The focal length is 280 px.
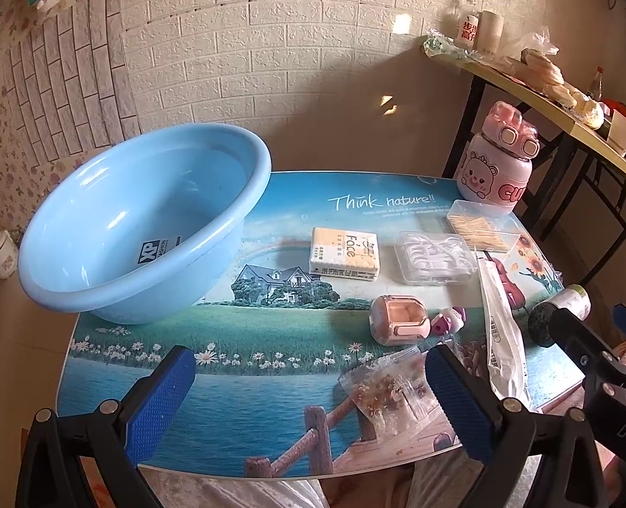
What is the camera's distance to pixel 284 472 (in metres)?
0.136

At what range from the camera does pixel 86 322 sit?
0.198 metres

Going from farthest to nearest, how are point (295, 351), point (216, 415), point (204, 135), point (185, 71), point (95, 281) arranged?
point (185, 71)
point (204, 135)
point (95, 281)
point (295, 351)
point (216, 415)

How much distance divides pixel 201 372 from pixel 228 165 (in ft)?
0.678

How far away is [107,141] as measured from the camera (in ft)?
2.357

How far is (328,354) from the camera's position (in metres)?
0.200

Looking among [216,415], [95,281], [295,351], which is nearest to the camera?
[216,415]

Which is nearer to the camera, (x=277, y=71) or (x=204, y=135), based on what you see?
(x=204, y=135)

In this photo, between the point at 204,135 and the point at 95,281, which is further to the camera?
the point at 204,135

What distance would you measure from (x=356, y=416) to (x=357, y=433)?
1.3cm

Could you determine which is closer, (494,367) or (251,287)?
(494,367)

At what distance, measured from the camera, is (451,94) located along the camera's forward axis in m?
0.722

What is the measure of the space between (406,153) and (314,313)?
2.827ft

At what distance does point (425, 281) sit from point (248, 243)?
18.0 centimetres

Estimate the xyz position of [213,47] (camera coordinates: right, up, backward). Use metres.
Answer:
(-0.278, 0.593, -0.578)

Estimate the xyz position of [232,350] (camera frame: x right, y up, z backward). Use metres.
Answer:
(-0.062, -0.075, -0.198)

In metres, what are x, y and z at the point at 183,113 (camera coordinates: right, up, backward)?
(-0.407, 0.452, -0.720)

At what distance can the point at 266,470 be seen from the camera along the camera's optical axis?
5.37 inches

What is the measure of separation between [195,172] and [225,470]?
0.306m

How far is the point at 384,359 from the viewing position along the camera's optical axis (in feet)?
0.621

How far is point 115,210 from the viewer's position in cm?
27.2

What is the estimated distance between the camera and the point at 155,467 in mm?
125

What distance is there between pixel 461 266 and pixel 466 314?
0.158 feet
